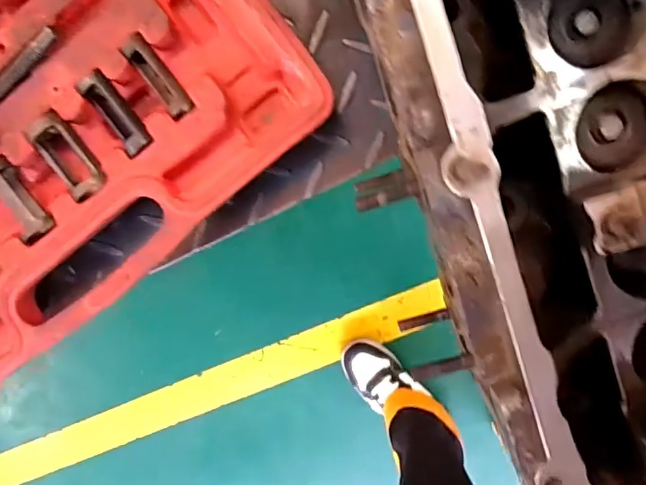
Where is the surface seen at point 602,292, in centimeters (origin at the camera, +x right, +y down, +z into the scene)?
(10.4, 1.8, 19.5)

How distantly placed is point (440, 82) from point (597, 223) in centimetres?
6.8

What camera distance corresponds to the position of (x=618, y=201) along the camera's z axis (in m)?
0.166

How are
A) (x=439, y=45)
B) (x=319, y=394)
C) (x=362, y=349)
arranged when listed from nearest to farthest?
1. (x=439, y=45)
2. (x=362, y=349)
3. (x=319, y=394)

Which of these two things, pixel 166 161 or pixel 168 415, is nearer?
pixel 166 161

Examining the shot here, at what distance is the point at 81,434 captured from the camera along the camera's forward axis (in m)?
1.150

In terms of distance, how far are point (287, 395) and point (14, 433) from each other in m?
0.658

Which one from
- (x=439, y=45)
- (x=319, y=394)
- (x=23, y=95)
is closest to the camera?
(x=439, y=45)

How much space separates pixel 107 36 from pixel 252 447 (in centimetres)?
111.5

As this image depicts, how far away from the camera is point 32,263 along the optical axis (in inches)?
11.38

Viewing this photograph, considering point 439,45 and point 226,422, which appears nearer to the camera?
point 439,45

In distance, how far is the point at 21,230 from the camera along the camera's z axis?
286mm

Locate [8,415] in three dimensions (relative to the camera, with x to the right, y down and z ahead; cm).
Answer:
(-74.4, 40.7, 115.9)

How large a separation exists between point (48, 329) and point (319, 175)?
185mm

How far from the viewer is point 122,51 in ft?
0.891

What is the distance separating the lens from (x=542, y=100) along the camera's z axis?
17.9 centimetres

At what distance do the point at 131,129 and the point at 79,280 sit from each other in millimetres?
116

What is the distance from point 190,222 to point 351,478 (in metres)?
1.090

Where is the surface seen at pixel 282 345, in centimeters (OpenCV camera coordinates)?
(-9.0, 21.9, 107.8)

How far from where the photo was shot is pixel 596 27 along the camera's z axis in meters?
0.186

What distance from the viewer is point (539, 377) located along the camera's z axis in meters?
0.180

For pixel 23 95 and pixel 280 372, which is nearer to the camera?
pixel 23 95

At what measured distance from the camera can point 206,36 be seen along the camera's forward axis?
0.287 metres
